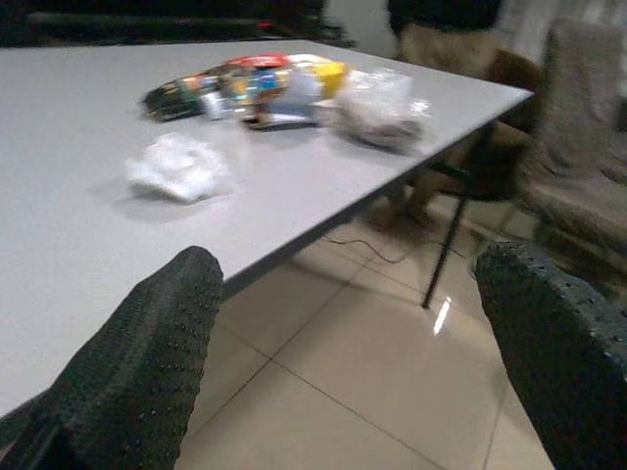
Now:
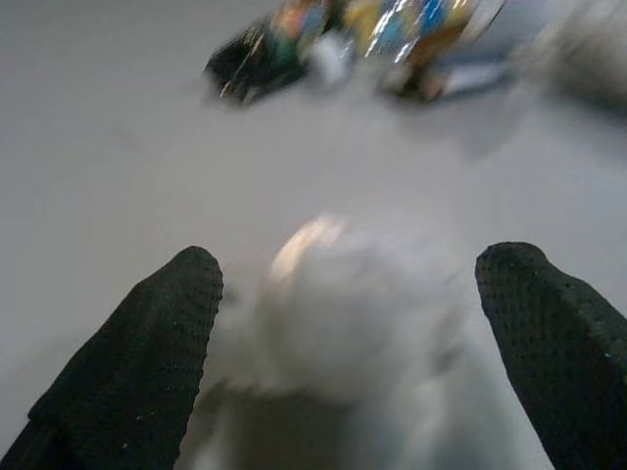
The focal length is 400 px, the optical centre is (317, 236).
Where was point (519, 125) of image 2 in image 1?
[308, 142]
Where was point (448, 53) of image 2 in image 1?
[270, 103]
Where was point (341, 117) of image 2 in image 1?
[215, 131]
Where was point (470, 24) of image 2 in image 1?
[283, 91]
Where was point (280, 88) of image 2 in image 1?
[184, 116]
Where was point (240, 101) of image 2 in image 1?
[160, 121]
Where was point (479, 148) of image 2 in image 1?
[282, 148]
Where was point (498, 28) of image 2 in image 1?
[291, 93]
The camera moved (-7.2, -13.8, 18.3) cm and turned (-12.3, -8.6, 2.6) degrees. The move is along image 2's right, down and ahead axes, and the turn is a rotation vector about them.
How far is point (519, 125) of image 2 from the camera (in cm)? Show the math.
Match in image 1: (308, 142)
Lens distortion: small
With the camera's turn undone = (308, 142) rotated by (12.3, 8.6, -2.6) degrees = (363, 43)
Shift in x = 363 - 519 = -156 px
Pixels from centre = 363 - 317 = 46 px
Depth = (focal length · move right - pixels from centre · move ahead) / shift = (400 · (-7.2) - 46 · 18.3) / (-156) = (-2880 - 841.8) / (-156) = -3721.8 / (-156) = 23.9 cm
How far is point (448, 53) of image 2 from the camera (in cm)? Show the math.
Match in image 1: (270, 103)
Lens distortion: small
With the camera's turn undone = (270, 103) rotated by (12.3, 8.6, -2.6) degrees = (320, 1)
Shift in x = 320 - 448 = -128 px
Pixels from centre = 320 - 317 = 3 px
Depth = (focal length · move right - pixels from centre · move ahead) / shift = (400 · (-7.2) - 3 · 18.3) / (-128) = (-2880 - 54.9) / (-128) = -2934.9 / (-128) = 22.9 cm
